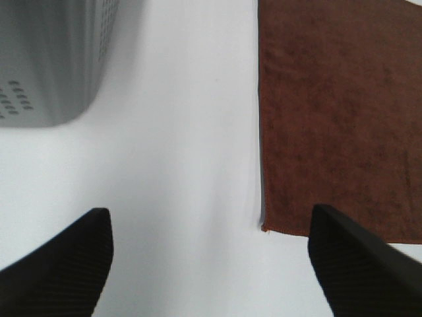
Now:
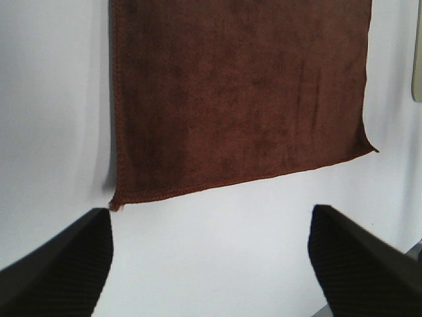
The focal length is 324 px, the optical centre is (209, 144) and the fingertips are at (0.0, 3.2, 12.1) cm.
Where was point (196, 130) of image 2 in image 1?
[315, 194]
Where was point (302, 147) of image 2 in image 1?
[420, 221]
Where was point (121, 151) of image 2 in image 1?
[267, 201]
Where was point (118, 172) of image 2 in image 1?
[266, 212]
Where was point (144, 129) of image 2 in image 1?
[280, 190]
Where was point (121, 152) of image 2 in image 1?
[267, 202]
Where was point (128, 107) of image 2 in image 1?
[270, 176]
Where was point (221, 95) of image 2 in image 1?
[333, 173]
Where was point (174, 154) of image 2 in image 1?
[301, 208]
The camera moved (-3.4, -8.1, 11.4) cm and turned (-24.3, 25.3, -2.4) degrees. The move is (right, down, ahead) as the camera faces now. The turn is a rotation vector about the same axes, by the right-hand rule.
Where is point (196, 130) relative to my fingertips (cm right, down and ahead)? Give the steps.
Same point in image 1: (315, 194)
Lens distortion: small
With the camera's turn undone = (315, 194) rotated by (24.3, -25.3, 2.4) degrees = (168, 54)
Parallax in y = 54 − 130 = -76 px
Pixels from centre = 54 − 144 = -90 px
Depth = (focal length × move down − pixels from centre × move ahead) ÷ parallax = (324 × (-8.1) − (-90) × 11.4) ÷ (-76) = (-2624.4 − (-1026)) ÷ (-76) = -1598.4 ÷ (-76) = 21.0 cm
Right of the camera = (x − centre x) × depth ÷ focal length = (196 − 209) × 21.0 ÷ 324 = -0.8 cm
Down from the camera = (y − centre y) × depth ÷ focal length = (130 − 144) × 21.0 ÷ 324 = -0.9 cm
Offset = (right, down, depth) − fingertips = (-0.8, -0.9, 21.0) − (0.0, 3.2, 12.1) = (-0.8, -4.1, 8.9) cm
Between the fingers? no
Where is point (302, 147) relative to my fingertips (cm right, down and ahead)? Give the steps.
Same point in image 1: (420, 221)
Lens distortion: small
With the camera's turn undone = (420, 221) rotated by (24.3, -25.3, 2.4) degrees = (251, 83)
Parallax in y = 83 − 147 = -64 px
Pixels from centre = 83 − 144 = -61 px
Depth = (focal length × move down − pixels from centre × move ahead) ÷ parallax = (324 × (-8.1) − (-61) × 11.4) ÷ (-64) = (-2624.4 − (-695.4)) ÷ (-64) = -1929 ÷ (-64) = 30.1 cm
Right of the camera = (x − centre x) × depth ÷ focal length = (302 − 209) × 30.1 ÷ 324 = 8.6 cm
Down from the camera = (y − centre y) × depth ÷ focal length = (147 − 144) × 30.1 ÷ 324 = 0.3 cm
Offset = (right, down, depth) − fingertips = (8.6, 0.3, 30.1) − (0.0, 3.2, 12.1) = (8.6, -2.9, 18.0) cm
Between the fingers? no
